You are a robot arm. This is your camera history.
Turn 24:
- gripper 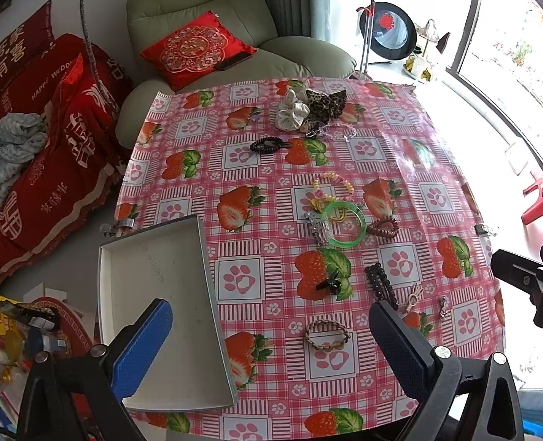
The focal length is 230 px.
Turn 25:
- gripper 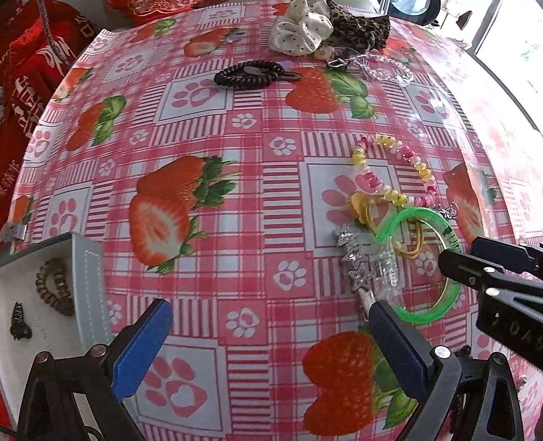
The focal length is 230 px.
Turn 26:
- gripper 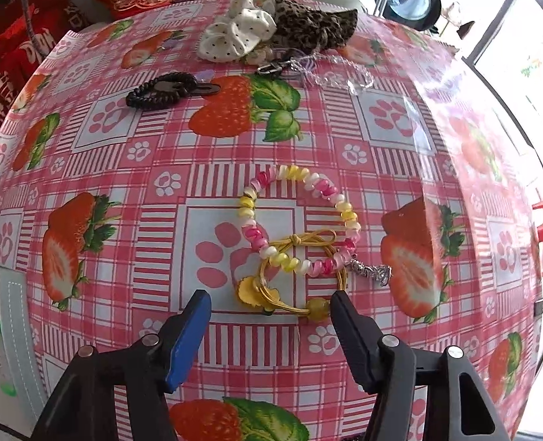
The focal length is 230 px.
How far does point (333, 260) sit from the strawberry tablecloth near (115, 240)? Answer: Somewhere around 0.14 m.
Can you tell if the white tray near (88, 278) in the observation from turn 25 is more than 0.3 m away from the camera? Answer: Nope
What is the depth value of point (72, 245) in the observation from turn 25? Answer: 0.11 m.
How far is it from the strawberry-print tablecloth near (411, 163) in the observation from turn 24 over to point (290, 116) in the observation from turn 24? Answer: ~0.28 m
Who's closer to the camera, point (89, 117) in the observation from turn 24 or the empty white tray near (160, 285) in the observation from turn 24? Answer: I'd say the empty white tray near (160, 285) in the observation from turn 24.
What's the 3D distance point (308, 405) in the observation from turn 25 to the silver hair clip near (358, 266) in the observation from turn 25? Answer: About 0.09 m.
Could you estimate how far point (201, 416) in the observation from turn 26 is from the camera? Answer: 0.10 m from the camera.
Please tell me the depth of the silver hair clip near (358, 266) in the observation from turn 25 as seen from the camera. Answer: Around 0.14 m.
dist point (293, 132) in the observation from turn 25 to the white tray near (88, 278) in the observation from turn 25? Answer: About 0.19 m.
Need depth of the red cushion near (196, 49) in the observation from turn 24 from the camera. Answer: Maybe 0.81 m.
